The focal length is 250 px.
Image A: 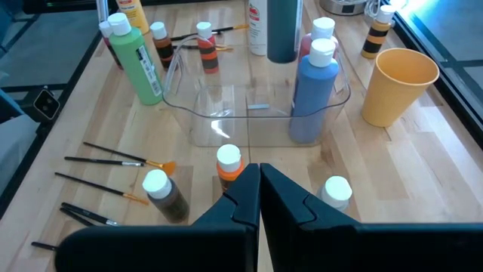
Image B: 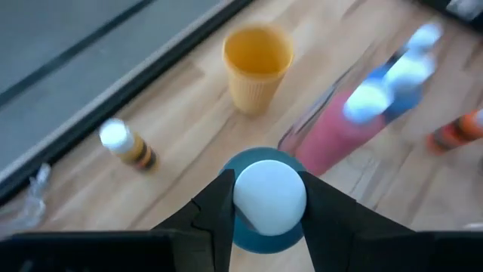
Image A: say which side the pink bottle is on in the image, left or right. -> Right.
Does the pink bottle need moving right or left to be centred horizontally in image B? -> Left.
